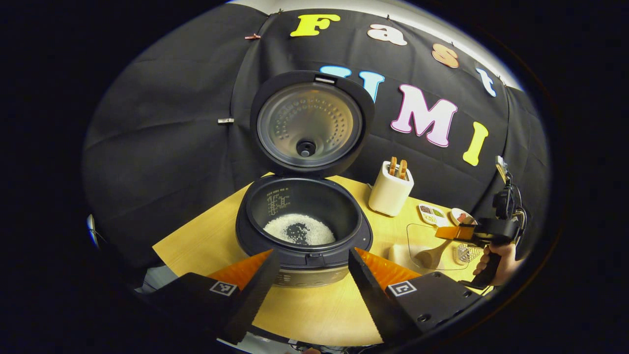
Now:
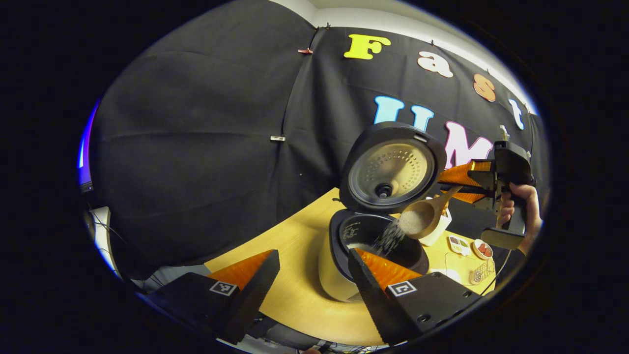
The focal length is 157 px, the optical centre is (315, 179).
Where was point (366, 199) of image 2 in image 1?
[290, 160]
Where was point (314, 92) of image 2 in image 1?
[259, 71]
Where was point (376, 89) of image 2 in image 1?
[322, 61]
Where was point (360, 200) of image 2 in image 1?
[283, 162]
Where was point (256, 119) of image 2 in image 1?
[201, 105]
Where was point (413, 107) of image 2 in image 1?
[361, 73]
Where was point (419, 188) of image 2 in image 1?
[351, 142]
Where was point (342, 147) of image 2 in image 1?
hidden
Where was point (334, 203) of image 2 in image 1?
hidden
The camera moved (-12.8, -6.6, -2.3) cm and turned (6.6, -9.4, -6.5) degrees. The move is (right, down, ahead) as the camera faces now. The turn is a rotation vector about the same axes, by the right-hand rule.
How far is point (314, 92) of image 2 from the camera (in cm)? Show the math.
Match in image 1: (259, 71)
Lens distortion: too large to triangulate
Depth ≈ 86.0 cm
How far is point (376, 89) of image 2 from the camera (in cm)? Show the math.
Match in image 1: (322, 61)
Lens distortion: too large to triangulate
Depth ≈ 70.8 cm
